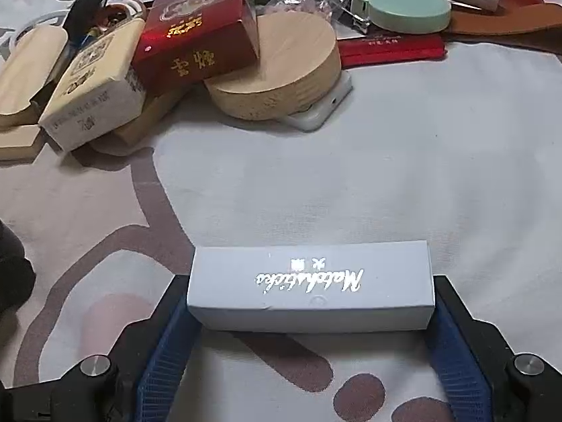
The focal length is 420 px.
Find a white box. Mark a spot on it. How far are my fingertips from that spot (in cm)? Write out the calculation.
Where the fingertips would meet: pixel (314, 293), depth ≈ 12.9 cm
White box: pixel (369, 285), depth ≈ 10.0 cm
Forward = object depth - fingertip depth = 10.0 - 12.9 = -2.9 cm
Right of the fingertips ≈ 1.3 cm
Down from the fingertips ≈ -1.0 cm
Straight-line distance = sqrt(forward^2 + right^2 + down^2) = sqrt((-2.9)^2 + 1.3^2 + (-1.0)^2) = 3.3 cm
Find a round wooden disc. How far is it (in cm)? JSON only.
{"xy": [299, 67], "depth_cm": 17.7}
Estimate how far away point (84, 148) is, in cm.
19.4
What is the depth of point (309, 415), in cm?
9.6
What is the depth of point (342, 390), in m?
0.100
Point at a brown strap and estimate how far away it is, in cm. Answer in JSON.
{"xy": [548, 28], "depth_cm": 20.0}
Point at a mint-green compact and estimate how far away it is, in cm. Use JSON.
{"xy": [399, 10], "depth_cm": 21.4}
